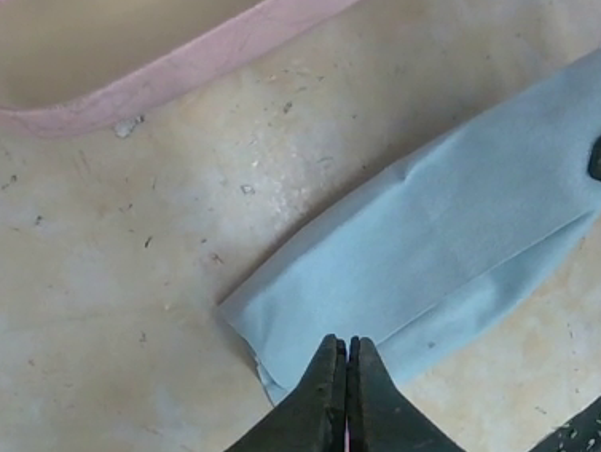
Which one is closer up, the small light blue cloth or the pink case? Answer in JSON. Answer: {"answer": "pink case"}
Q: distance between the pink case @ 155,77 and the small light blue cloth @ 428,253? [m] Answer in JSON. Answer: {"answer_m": 0.094}
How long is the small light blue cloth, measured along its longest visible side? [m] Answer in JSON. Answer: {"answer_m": 0.111}
